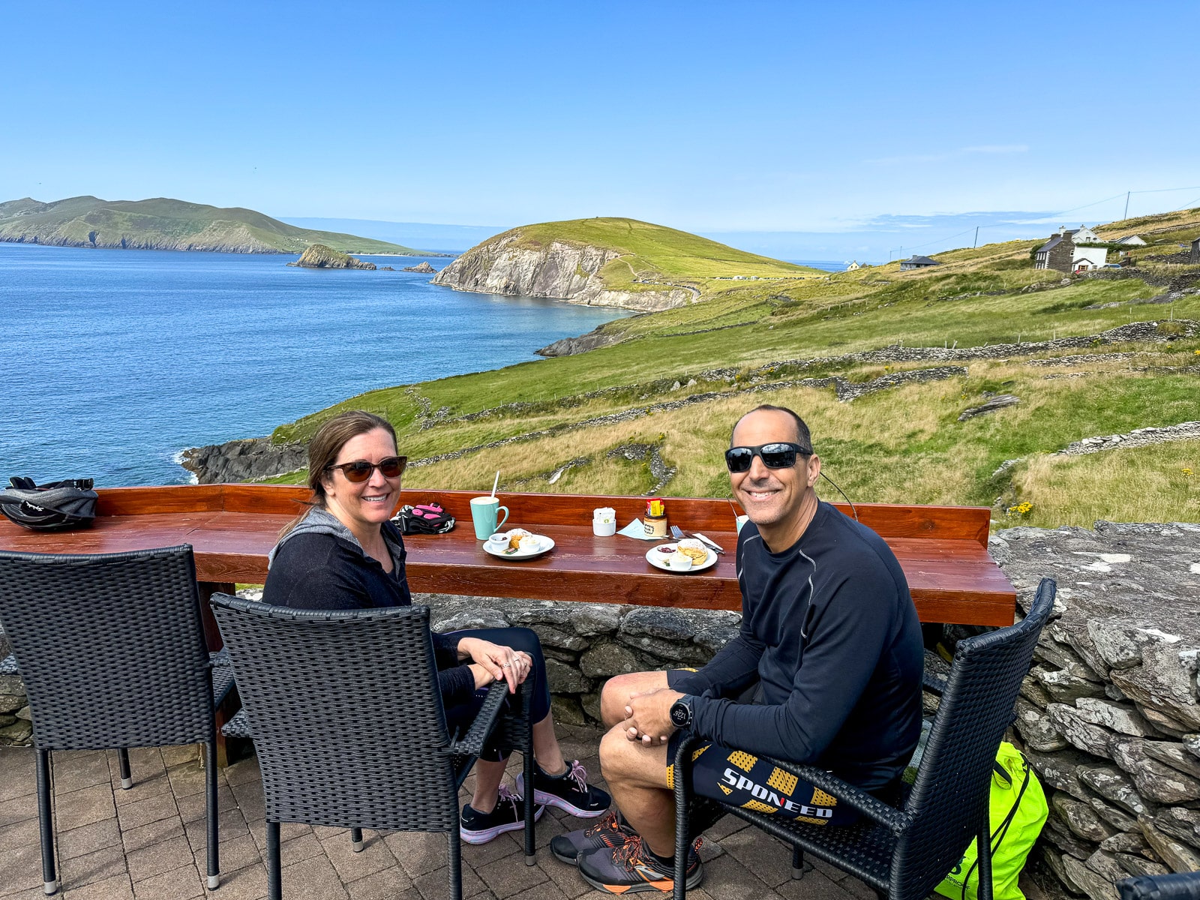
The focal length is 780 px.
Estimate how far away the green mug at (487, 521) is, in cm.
398.0
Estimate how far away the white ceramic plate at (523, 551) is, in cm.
369.7
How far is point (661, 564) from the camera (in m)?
3.588
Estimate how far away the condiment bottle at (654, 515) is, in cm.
403.9
